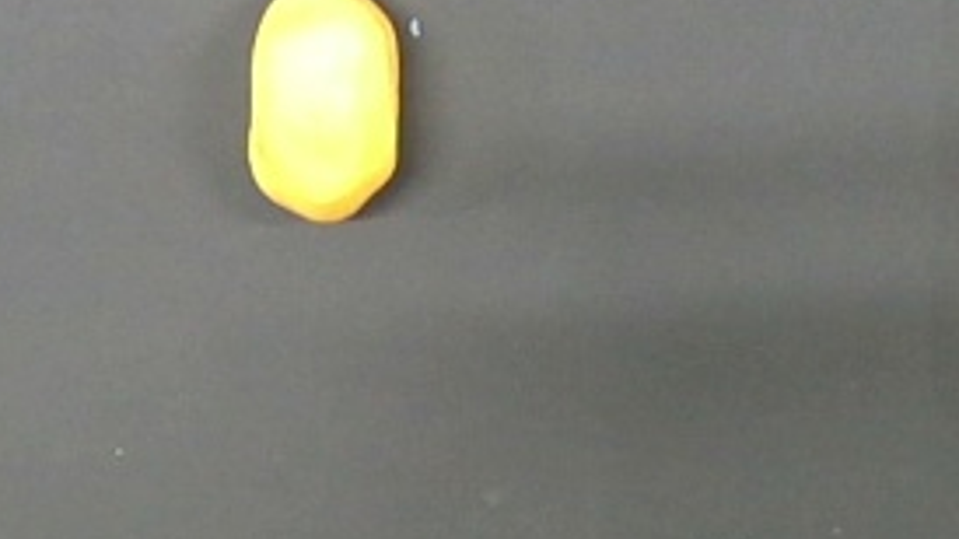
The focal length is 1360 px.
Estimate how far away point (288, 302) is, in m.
0.567
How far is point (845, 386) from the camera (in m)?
0.567
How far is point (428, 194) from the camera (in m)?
0.557
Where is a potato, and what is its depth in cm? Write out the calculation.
Position in the image: (327, 103)
Edge pixels: (249, 92), (409, 108)
Size in the image = √((409 − 249)² + (108 − 92)²) = 161 px
Real size ≈ 6.0 cm
Distance from the camera = focal length × real size ÷ size in the image = 1360 × 6.0 ÷ 161 = 50.7 cm
